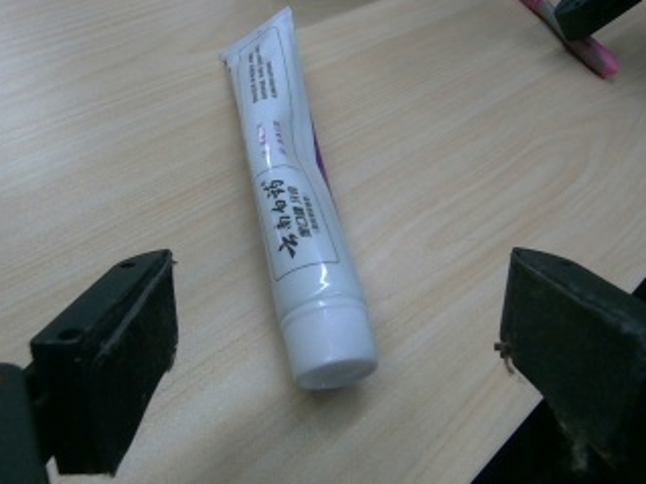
the white squeeze tube camera distance (centimeters)	13.5
the white squeeze tube grasp width (centimeters)	2.7
